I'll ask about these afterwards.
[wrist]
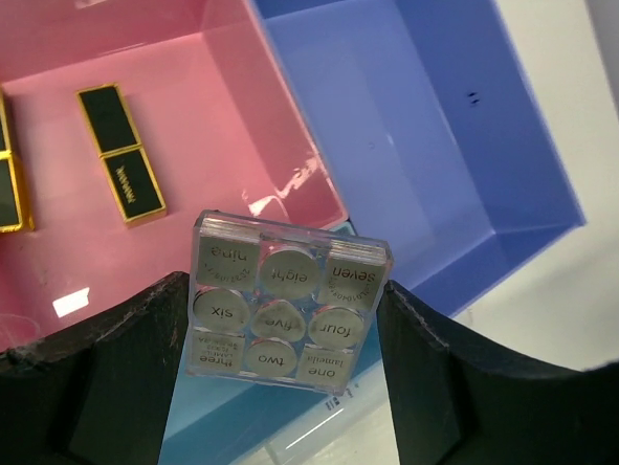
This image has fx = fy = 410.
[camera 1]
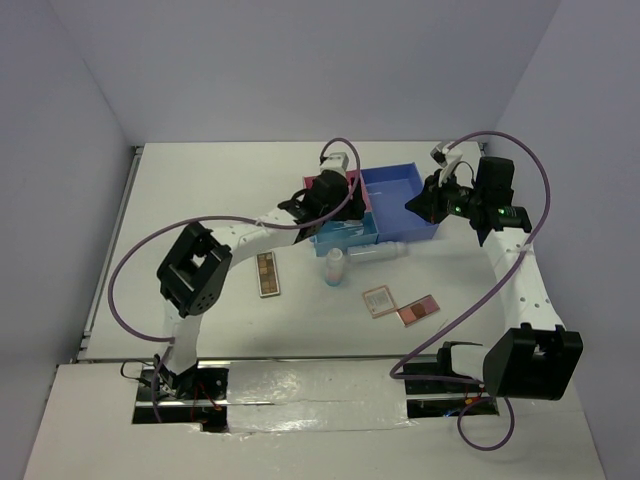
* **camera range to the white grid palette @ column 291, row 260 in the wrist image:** 13.2 cm.
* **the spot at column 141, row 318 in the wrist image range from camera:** 10.2 cm.
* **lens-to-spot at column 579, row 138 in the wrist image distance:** 40.7 cm.
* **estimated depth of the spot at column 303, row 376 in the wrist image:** 15.3 cm.
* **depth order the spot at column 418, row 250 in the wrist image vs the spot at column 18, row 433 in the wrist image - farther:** The spot at column 418, row 250 in the wrist image.
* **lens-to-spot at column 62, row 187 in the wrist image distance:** 22.2 cm.
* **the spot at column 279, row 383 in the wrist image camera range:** 15.4 cm.
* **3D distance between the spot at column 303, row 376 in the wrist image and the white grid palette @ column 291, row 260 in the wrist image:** 5.0 cm.
